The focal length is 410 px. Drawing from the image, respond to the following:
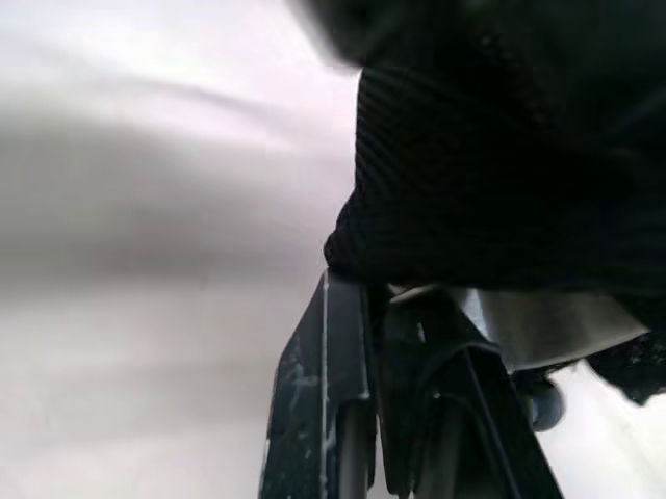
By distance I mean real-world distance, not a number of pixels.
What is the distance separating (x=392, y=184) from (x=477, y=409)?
0.037 metres

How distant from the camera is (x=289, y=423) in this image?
0.183 ft

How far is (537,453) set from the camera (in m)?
0.053

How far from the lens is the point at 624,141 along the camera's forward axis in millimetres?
53

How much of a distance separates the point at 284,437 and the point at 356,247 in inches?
1.41

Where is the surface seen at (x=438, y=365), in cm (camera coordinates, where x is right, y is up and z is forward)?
(1.7, -1.8, 6.2)

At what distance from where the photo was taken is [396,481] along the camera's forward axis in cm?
6.5

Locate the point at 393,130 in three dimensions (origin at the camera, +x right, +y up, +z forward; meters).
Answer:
(0.012, 0.021, 0.072)

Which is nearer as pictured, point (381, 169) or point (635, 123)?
point (635, 123)

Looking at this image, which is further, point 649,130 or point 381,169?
point 381,169

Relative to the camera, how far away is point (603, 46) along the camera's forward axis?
0.153ft

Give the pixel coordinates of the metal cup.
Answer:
(540, 321)

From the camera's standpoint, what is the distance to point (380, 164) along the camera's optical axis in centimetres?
7.4

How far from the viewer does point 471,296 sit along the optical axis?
0.072 metres

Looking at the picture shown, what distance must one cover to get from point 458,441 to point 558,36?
5.4 centimetres

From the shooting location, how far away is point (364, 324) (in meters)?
0.066
